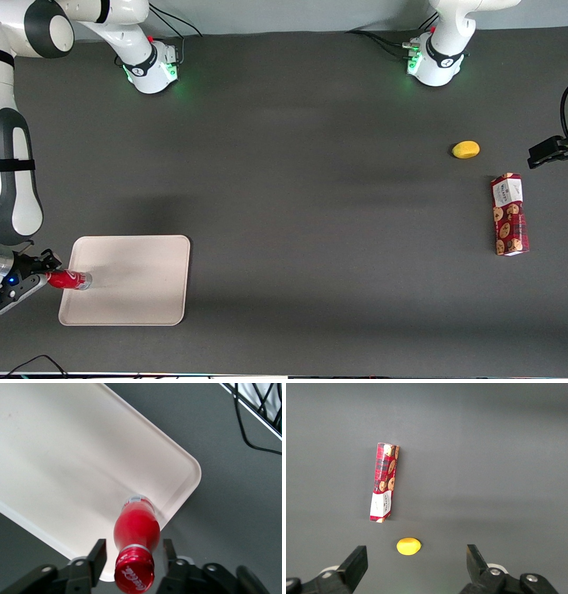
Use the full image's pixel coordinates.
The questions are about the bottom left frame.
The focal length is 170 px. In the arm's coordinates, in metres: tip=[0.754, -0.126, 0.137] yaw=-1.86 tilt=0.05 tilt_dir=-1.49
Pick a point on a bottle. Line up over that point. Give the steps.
Bottle: at (136, 530)
Spot straight below the gripper: (132, 546)
Gap right in the picture ≈ 0.004 m
Gap up in the picture ≈ 0.014 m
Picture right, in the arm's axes = (cos(yaw), sin(yaw)) = (cos(-1.86), sin(-1.86)) = (-0.285, -0.958)
Picture up, in the arm's axes = (-sin(yaw), cos(yaw)) = (0.958, -0.285)
Move = gap right × picture right + gap up × picture up = 0.004 × (-0.285, -0.958) + 0.014 × (0.958, -0.285) = (0.012, -0.008) m
Goal = tip + move = (0.754, -0.126) + (0.012, -0.008) = (0.766, -0.134) m
Length of the move = √(0.012² + (-0.008)²) = 0.014 m
Lined up already (within 0.02 m)? 0.014 < 0.02, so yes
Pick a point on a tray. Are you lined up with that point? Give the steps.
Tray: at (65, 458)
Spot straight below the gripper: (132, 546)
Gap right in the picture ≈ -0.107 m
Gap up in the picture ≈ 0.091 m
Picture right, in the arm's axes = (cos(yaw), sin(yaw)) = (cos(-1.86), sin(-1.86)) = (-0.285, -0.958)
Picture up, in the arm's axes = (-sin(yaw), cos(yaw)) = (0.958, -0.285)
Move = gap right × picture right + gap up × picture up = -0.107 × (-0.285, -0.958) + 0.091 × (0.958, -0.285) = (0.118, 0.077) m
Goal = tip + move = (0.754, -0.126) + (0.118, 0.077) = (0.872, -0.049) m
Length of the move = √(0.118² + 0.077²) = 0.141 m
Lined up (within 0.02 m)? 0.141 ≥ 0.02, so no
